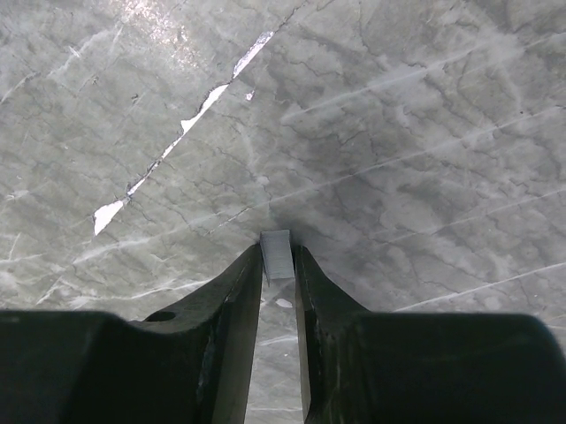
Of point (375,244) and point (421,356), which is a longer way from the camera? Point (375,244).
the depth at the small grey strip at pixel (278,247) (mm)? 147 mm.
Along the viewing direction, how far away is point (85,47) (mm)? 110 mm.
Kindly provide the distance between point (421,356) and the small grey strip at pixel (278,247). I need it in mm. 117 mm.
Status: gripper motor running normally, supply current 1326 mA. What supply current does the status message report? The reported supply current is 1326 mA.
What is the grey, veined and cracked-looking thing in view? A marble-patterned surface
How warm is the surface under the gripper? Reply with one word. Unknown
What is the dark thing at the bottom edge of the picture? The robot's gripper fingers
